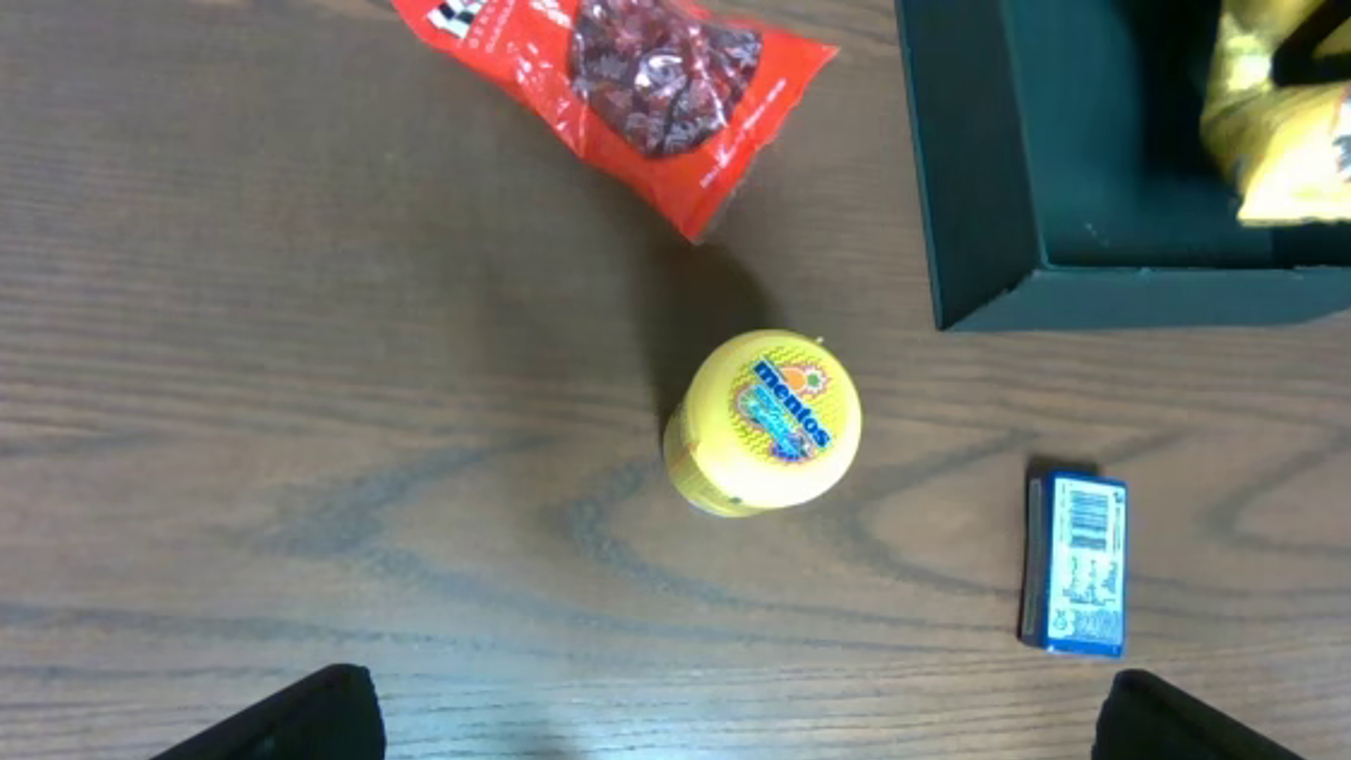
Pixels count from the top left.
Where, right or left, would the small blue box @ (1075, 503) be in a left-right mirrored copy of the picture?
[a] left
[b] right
a
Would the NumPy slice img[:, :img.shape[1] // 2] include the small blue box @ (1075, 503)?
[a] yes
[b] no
b
